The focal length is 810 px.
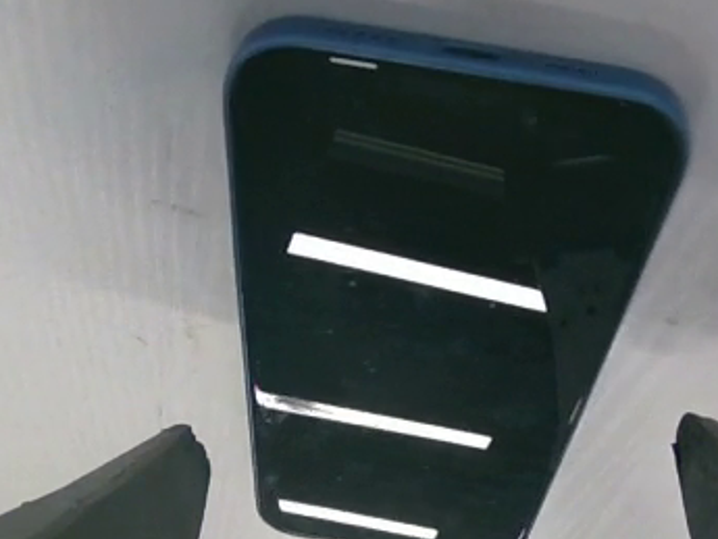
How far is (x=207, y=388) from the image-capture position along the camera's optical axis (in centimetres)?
19.4

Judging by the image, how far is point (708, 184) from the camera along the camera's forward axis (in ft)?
0.421

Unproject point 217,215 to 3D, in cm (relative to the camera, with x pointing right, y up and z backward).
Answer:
(-2.6, 1.0, -15.4)

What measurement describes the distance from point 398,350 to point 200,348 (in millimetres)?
48

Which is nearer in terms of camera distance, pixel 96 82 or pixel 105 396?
pixel 96 82

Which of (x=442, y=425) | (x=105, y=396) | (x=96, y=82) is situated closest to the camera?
(x=96, y=82)

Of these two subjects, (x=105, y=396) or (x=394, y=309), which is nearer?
(x=394, y=309)

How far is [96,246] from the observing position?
0.541 ft

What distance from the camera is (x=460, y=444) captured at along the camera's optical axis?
18.0cm

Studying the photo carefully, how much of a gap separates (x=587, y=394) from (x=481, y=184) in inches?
2.29

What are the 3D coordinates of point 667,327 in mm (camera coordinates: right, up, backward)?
(60, -11, -153)

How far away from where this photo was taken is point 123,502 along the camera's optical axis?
0.370 feet

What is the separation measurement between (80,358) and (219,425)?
0.119 ft

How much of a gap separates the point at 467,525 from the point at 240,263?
0.100 meters

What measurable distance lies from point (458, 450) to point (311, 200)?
7.5 centimetres

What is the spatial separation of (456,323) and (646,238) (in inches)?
1.55

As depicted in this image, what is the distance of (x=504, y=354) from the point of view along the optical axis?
0.156 meters

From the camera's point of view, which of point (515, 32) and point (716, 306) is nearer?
point (515, 32)

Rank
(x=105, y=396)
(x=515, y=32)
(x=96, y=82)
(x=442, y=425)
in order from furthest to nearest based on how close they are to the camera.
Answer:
(x=105, y=396), (x=442, y=425), (x=96, y=82), (x=515, y=32)

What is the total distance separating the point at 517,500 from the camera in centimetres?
19.4

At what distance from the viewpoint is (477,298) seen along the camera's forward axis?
14.7 centimetres

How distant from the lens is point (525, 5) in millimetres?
114

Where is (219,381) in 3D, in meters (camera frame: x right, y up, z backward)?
(-0.032, -0.026, -0.192)
